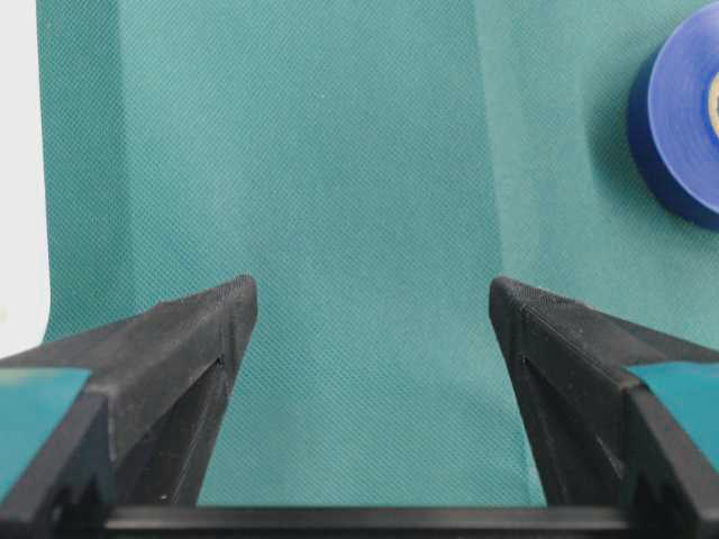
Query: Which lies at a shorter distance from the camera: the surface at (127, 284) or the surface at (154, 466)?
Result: The surface at (154, 466).
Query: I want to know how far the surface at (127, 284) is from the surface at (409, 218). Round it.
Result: 9 cm.
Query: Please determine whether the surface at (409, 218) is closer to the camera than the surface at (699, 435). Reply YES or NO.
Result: NO.
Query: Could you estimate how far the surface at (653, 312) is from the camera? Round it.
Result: 23 cm.
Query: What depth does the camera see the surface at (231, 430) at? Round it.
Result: 23 cm.
